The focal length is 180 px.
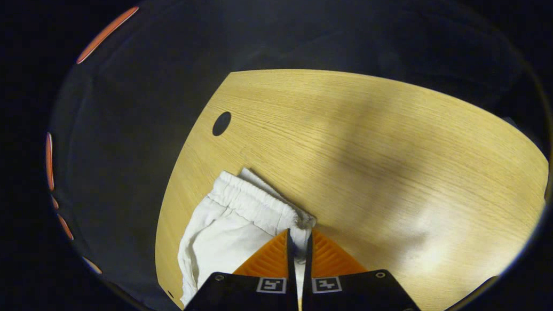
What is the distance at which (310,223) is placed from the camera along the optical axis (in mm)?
154

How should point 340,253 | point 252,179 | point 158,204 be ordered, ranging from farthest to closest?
point 158,204, point 252,179, point 340,253

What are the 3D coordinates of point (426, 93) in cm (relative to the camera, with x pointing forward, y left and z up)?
(13.4, -17.9, 8.9)

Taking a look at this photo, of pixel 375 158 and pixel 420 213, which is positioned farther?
pixel 375 158

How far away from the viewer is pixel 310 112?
0.725 ft

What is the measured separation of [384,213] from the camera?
0.407 ft

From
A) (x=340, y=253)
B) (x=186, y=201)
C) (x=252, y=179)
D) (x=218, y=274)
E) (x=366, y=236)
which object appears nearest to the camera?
(x=218, y=274)

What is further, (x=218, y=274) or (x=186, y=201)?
(x=186, y=201)

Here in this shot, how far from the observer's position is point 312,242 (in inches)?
4.48

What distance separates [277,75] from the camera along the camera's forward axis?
306mm

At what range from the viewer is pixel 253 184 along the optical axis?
211 mm

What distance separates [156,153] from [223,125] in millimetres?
227

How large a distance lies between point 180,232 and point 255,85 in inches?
15.78

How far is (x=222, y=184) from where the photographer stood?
0.22 metres

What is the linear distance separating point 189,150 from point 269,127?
9.87 inches

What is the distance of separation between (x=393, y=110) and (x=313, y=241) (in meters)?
0.18

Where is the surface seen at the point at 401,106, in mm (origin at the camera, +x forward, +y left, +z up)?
(150, -142, 66)

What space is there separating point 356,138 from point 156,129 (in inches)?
17.43

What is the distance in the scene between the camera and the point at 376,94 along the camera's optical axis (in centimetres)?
17.5

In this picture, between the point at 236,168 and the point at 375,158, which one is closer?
the point at 375,158

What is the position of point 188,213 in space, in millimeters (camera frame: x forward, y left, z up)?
(306, 189, -134)

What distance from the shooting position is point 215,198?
0.724 ft

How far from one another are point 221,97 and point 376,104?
36.1cm
